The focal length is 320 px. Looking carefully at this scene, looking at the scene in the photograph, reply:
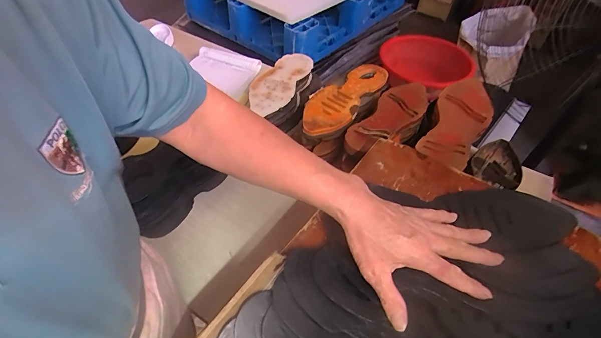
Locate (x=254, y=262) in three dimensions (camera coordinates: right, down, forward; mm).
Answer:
(-84, 172, 597)

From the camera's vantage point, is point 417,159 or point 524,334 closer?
point 524,334

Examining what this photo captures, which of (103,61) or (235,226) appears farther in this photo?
(235,226)

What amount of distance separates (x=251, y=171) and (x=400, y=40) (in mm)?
1571

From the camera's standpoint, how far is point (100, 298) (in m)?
0.25

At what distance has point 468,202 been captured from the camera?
43.6 cm

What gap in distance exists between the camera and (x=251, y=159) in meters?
0.36

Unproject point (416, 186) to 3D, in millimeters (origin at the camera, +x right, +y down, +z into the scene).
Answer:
(167, 25, 464)

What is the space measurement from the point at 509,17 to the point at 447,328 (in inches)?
68.77

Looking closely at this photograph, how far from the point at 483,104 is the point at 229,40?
90.9cm

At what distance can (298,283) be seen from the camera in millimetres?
344

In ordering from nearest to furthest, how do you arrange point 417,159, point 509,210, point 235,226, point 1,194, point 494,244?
point 1,194 → point 494,244 → point 509,210 → point 417,159 → point 235,226

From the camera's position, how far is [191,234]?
0.62m

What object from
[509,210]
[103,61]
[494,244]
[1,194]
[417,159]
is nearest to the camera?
[1,194]

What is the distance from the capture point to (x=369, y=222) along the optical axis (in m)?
0.34

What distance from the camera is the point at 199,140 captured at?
36.9cm

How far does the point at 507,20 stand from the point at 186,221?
1787 millimetres

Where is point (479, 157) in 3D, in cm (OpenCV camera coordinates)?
(40.3, -2.5, 73.0)

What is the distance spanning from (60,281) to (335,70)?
4.122ft

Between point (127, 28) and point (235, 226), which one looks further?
point (235, 226)

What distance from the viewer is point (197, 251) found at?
600mm

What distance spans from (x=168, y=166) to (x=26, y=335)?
377 millimetres

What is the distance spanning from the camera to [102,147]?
10.58 inches
